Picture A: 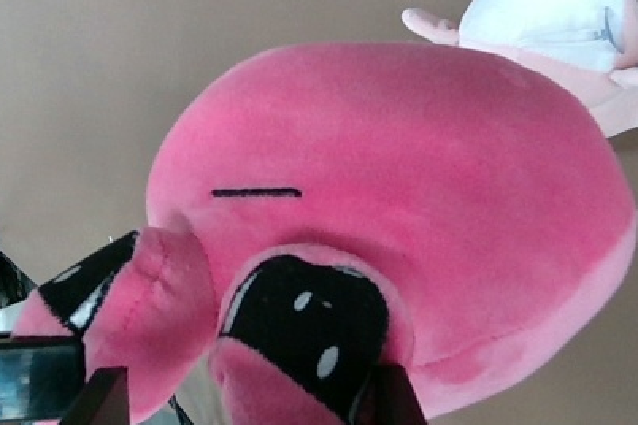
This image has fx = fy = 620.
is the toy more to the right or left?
right

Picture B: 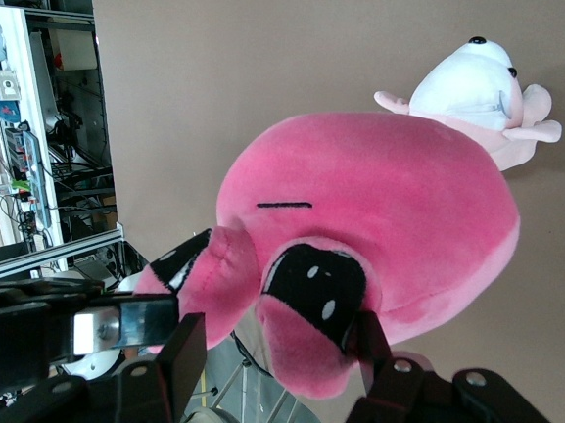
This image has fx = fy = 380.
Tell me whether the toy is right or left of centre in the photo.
right

